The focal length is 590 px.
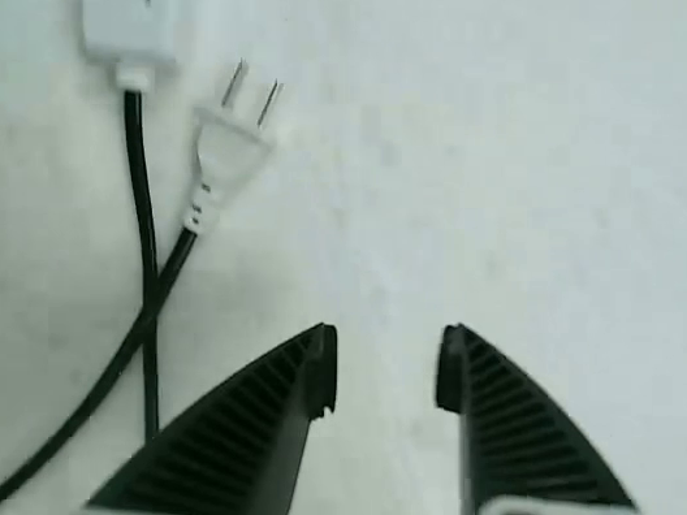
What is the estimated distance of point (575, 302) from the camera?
0.200 meters

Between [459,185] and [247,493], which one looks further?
[459,185]

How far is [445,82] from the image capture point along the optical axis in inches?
7.98

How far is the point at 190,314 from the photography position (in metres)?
0.199

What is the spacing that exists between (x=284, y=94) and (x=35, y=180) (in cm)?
8.9

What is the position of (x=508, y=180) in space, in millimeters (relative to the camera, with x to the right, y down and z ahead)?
(56, -27, 202)

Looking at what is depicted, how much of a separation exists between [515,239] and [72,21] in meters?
0.168

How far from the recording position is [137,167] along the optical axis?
0.641 ft

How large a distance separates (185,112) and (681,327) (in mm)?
183

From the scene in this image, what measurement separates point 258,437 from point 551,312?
13.4cm

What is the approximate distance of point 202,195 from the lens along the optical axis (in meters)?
0.202

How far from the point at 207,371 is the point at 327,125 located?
3.66 inches

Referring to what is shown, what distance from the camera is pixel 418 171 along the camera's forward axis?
0.203 metres

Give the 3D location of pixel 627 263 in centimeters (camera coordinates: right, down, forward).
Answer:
(9.7, 0.2, 20.1)

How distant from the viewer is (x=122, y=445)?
198 millimetres

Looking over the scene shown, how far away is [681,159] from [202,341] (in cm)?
17.4

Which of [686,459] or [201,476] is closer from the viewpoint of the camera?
[201,476]

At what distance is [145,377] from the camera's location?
0.195 m

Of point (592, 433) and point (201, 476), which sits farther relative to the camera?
point (592, 433)

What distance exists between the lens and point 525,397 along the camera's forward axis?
10.6 cm

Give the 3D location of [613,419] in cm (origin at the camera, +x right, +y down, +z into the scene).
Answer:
(9.1, 5.5, 19.8)
